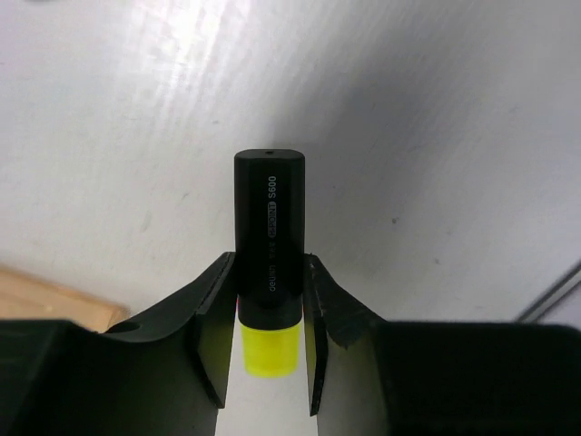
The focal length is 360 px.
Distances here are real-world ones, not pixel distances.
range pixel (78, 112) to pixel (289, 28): 9.4 centimeters
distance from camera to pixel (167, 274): 19.2 centimeters
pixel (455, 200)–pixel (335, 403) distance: 13.4 centimeters
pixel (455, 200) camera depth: 16.9 centimeters
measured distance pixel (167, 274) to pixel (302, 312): 8.3 centimeters
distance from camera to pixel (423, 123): 15.1 centimeters
